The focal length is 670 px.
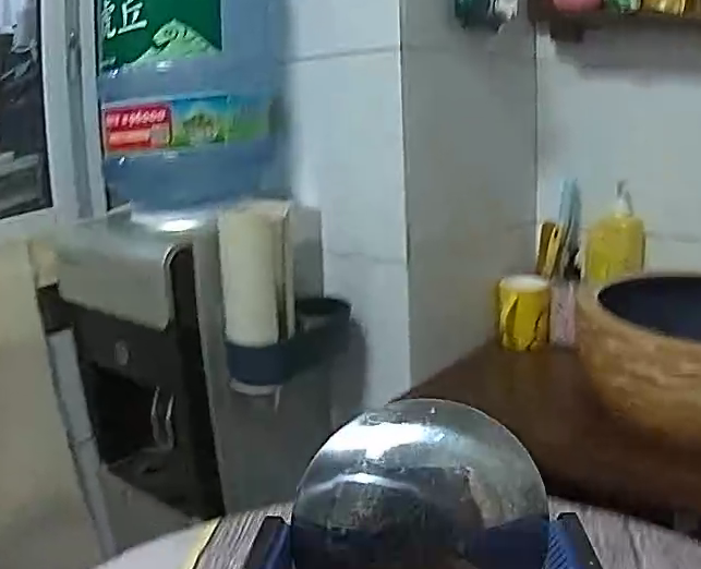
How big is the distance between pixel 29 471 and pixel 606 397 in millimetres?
908

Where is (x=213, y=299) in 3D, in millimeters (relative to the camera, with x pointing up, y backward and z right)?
(-17, -862, -179)

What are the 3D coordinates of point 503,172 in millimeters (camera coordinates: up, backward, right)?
(190, -1093, 251)

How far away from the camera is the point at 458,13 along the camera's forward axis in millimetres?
915

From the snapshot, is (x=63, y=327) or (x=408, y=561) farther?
(x=63, y=327)

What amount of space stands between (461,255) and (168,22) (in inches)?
21.85

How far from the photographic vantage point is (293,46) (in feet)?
3.175

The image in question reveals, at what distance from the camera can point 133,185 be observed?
3.022 ft

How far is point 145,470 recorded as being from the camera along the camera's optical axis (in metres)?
1.061

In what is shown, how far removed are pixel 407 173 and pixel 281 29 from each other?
30.6cm

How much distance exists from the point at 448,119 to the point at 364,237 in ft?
0.699

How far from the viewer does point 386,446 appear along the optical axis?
11.8 centimetres

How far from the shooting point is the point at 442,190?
97.0 cm

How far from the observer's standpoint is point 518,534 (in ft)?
0.364

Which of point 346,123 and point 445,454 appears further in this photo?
point 346,123

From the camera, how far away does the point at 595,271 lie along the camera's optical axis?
106.8 cm

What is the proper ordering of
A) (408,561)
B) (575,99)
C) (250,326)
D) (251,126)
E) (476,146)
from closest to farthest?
1. (408,561)
2. (250,326)
3. (251,126)
4. (476,146)
5. (575,99)

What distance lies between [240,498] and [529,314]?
21.52 inches

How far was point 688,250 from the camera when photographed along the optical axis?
1031mm

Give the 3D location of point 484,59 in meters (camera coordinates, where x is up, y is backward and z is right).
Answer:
(0.361, -1.011, 0.204)

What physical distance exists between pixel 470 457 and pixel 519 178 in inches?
42.48

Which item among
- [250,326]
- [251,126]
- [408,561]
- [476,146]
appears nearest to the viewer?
[408,561]
